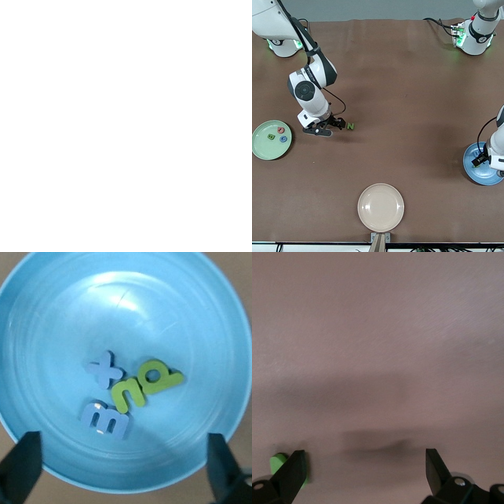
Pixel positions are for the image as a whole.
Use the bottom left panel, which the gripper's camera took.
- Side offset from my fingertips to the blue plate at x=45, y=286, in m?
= left 0.064
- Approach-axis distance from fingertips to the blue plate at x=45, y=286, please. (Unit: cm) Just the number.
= 7.7
